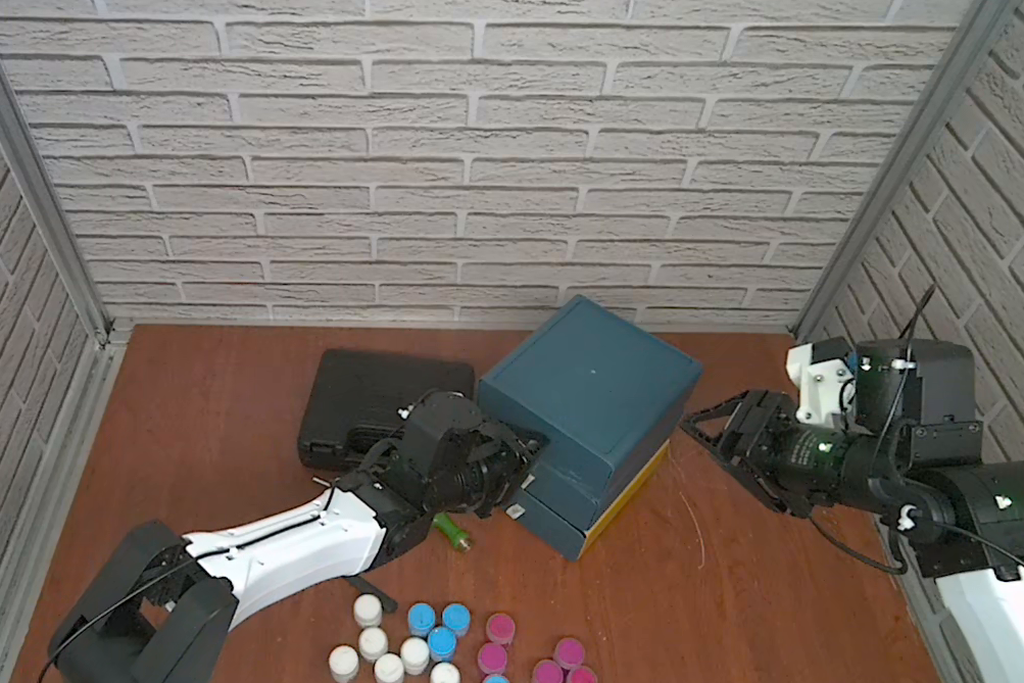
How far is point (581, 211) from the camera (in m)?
1.103
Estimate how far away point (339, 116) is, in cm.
98.5
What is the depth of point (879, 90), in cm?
95.2
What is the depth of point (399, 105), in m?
0.973
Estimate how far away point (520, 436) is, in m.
0.822
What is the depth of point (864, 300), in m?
1.121
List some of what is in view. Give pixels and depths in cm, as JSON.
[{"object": "black plastic tool case", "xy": [338, 388], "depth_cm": 108.8}]
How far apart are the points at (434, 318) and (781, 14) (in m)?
0.639
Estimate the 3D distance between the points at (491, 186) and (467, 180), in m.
0.038
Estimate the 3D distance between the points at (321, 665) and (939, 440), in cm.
65.1
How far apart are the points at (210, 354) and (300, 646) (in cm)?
51.8
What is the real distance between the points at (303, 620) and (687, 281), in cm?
79.7
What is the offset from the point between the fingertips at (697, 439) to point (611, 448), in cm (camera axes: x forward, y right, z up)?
11.1, -5.2, -1.6
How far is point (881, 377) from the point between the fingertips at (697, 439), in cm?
20.1
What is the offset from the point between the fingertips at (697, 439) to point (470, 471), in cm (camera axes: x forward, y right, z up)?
4.8, -20.9, -3.4
